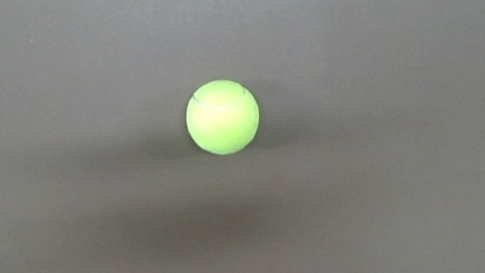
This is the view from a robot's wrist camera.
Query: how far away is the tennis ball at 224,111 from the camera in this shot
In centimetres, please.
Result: It's roughly 43.2 cm from the lens.
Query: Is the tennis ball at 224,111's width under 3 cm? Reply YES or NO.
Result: NO
